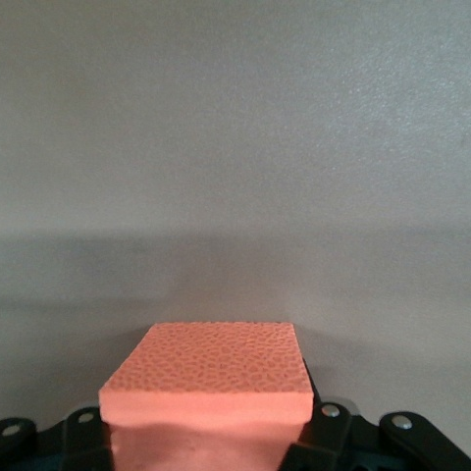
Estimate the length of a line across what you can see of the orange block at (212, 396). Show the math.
Real size: about 5.8 cm
Opposite edges: (99, 396), (312, 396)
Size in pixels = 312 - 99 = 213 px
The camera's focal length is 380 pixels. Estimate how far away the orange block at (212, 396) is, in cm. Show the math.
Distance from the camera = focal length * real size / size in pixels = 380 * 5.8 / 213 = 10.3 cm
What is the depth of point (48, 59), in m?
0.150
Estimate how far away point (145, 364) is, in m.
0.119
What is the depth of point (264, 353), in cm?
12.9
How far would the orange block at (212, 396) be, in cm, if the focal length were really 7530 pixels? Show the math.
Distance from the camera = focal length * real size / size in pixels = 7530 * 5.8 / 213 = 205.0 cm
